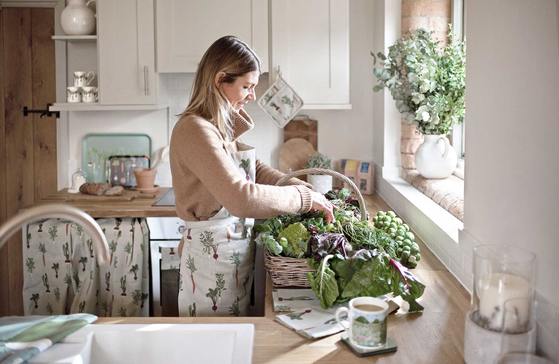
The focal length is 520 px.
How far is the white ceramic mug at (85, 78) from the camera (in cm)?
311.5
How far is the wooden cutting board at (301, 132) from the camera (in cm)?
347.1
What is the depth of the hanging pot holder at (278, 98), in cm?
312.1
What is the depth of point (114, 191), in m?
3.031
